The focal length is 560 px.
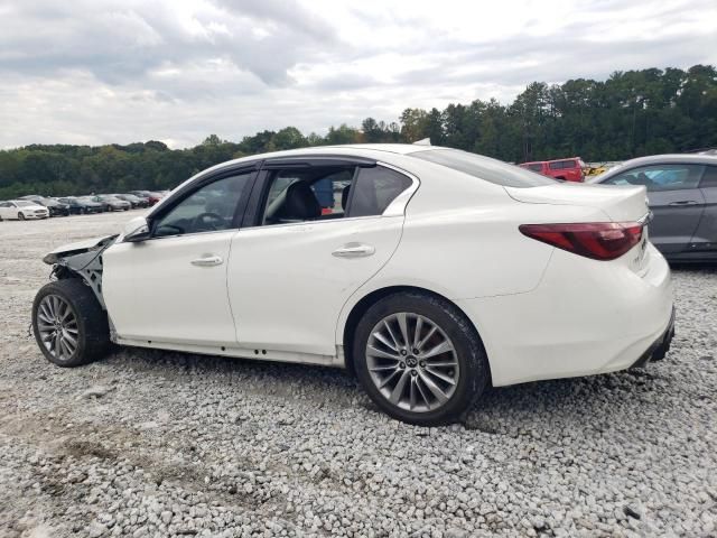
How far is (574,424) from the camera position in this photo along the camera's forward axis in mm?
3078

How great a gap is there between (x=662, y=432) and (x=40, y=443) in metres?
3.46

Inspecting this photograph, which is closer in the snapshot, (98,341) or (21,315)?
(98,341)

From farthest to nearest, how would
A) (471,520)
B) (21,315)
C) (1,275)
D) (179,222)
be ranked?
1. (1,275)
2. (21,315)
3. (179,222)
4. (471,520)

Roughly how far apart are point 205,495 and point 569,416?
2013mm

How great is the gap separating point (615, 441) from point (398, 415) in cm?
114

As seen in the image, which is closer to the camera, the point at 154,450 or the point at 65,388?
the point at 154,450

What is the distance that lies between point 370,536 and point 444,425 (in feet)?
3.10

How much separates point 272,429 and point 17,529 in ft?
4.26

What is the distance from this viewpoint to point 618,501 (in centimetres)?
238

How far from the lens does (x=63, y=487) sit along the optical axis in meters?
2.73

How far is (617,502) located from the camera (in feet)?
7.79

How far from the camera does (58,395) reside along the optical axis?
3971 mm

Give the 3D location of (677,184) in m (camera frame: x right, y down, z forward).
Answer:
(3.90, -1.03, 6.80)

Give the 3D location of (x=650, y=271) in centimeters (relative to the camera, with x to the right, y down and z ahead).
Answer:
(159, 2, 303)

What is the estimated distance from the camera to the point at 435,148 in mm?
3811

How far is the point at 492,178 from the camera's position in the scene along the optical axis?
126 inches

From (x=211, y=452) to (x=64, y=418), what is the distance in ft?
3.98

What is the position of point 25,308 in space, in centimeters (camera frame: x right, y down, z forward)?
(-416, 50, 694)

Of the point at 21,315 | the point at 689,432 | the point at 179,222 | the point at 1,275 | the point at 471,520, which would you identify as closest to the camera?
the point at 471,520

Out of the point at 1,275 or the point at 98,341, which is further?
the point at 1,275

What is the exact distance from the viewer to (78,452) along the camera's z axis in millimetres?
3080

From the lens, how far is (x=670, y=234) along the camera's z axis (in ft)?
22.2
